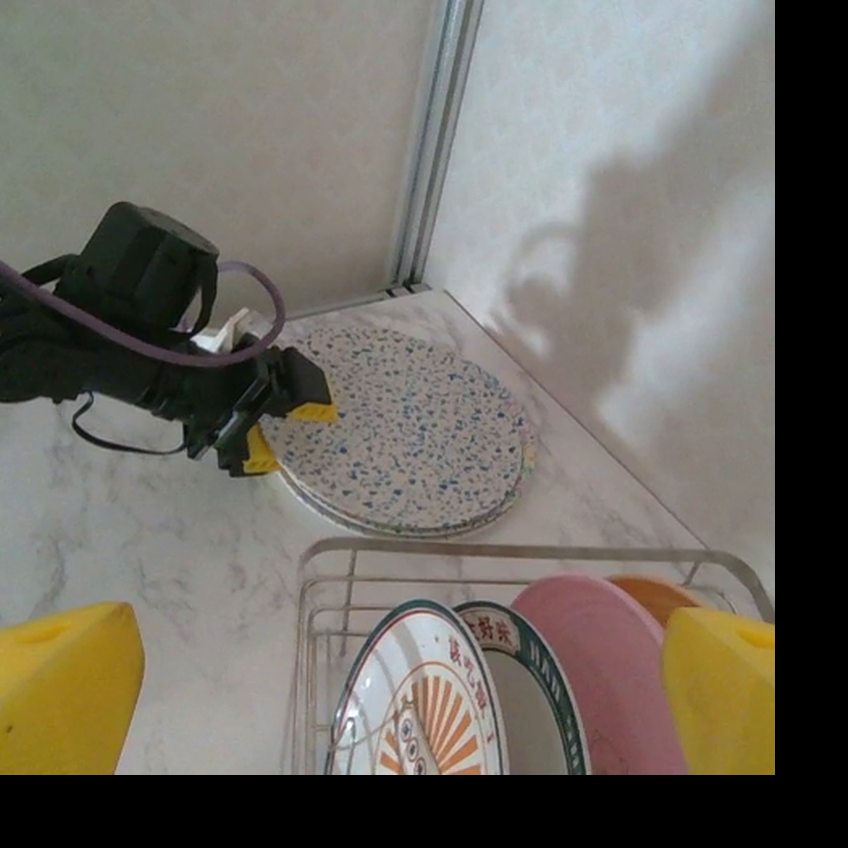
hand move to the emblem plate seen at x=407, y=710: 0.3 cm to the right, 22.9 cm down, 17.1 cm forward
